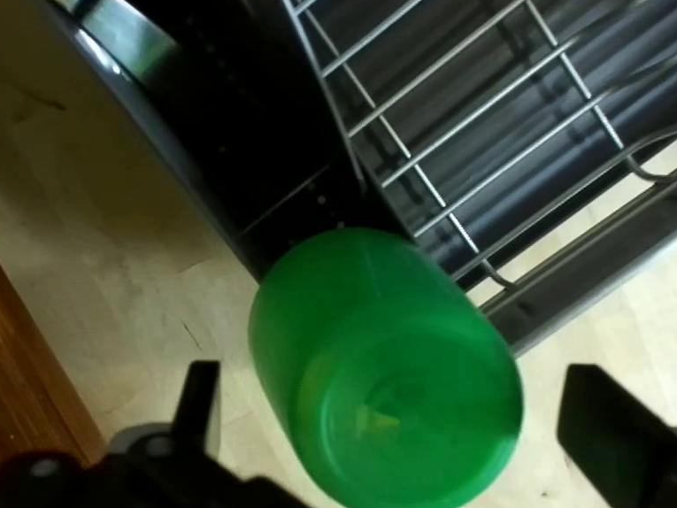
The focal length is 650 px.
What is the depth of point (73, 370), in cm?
40.6
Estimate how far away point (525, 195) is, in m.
0.340
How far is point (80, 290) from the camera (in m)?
0.394
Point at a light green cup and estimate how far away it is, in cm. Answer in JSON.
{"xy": [384, 363], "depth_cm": 15.2}
